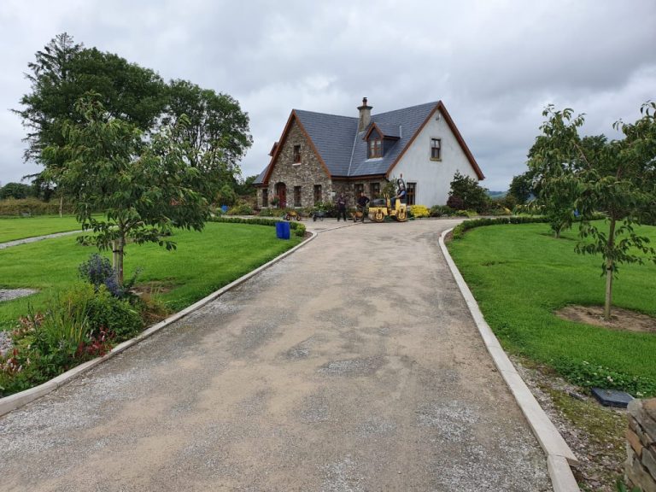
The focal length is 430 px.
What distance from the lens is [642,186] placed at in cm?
794

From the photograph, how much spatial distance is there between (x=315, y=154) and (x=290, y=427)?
31.7 m

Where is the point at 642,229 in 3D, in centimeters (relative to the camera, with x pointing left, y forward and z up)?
(-1944, 2675, 103)

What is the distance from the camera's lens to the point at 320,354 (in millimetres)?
6859

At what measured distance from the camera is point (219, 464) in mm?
4125

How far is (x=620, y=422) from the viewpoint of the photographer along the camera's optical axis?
15.9 feet

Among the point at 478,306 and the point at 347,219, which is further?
the point at 347,219

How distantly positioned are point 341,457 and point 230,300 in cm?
653

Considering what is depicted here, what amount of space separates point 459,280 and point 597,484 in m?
8.00

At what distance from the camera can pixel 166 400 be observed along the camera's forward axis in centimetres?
546

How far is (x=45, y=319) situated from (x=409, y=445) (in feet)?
19.1

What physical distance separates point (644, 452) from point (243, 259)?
13.3 m

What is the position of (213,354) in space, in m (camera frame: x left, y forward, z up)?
(1.84, 6.98, -1.74)

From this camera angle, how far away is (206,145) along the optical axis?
64000 millimetres

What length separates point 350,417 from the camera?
4.94 meters

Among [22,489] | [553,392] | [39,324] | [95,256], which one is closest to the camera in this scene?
[22,489]

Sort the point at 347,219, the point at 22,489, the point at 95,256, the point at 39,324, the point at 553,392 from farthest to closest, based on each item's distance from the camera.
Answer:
the point at 347,219 → the point at 95,256 → the point at 39,324 → the point at 553,392 → the point at 22,489

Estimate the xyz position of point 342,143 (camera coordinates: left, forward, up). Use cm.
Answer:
(-127, 3675, 866)

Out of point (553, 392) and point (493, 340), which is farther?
point (493, 340)

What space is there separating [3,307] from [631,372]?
12322 millimetres

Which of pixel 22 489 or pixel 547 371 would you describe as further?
pixel 547 371

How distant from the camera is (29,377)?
234 inches

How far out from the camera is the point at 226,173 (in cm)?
1040
